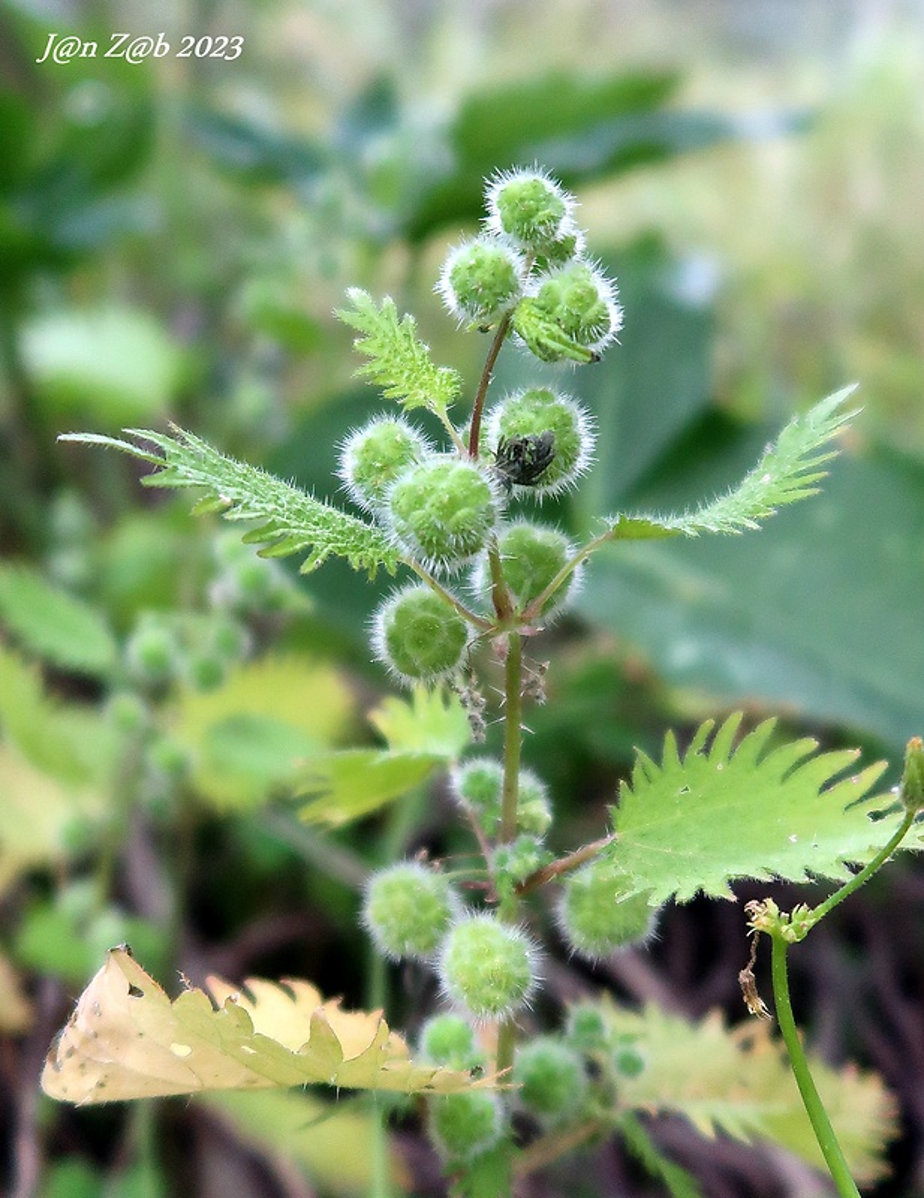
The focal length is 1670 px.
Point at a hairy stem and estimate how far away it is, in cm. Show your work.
Position in the image: (511, 806)
Edges: (502, 1069), (514, 632)
Apparent span = √((514 - 502)² + (1069 - 632)²) = 437 px
Real span ≈ 4.4 cm
Distance = focal length × real span / apparent span = 1670 × 4.4 / 437 = 16.8 cm
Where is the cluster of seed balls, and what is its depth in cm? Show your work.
Position in the image: (438, 643)
Edges: (482, 1152), (505, 178)
Apparent span = √((505 - 482)² + (1152 - 178)²) = 974 px
Real span ≈ 9.4 cm
Distance = focal length × real span / apparent span = 1670 × 9.4 / 974 = 16.1 cm
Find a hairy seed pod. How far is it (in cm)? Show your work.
Position in the image: (487, 966)
Edges: (463, 917), (512, 1014)
Apparent span = √((512 - 463)² + (1014 - 917)²) = 109 px
Real span ≈ 1.1 cm
Distance = focal length × real span / apparent span = 1670 × 1.1 / 109 = 16.9 cm
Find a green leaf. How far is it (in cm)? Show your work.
Position in the image: (258, 500)
Edges: (66, 435), (396, 566)
Apparent span = √((396 - 66)² + (566 - 435)²) = 355 px
Real span ≈ 3.2 cm
Distance = focal length × real span / apparent span = 1670 × 3.2 / 355 = 15.1 cm
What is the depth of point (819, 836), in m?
0.16
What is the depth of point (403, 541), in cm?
15.6
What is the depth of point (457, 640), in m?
0.16
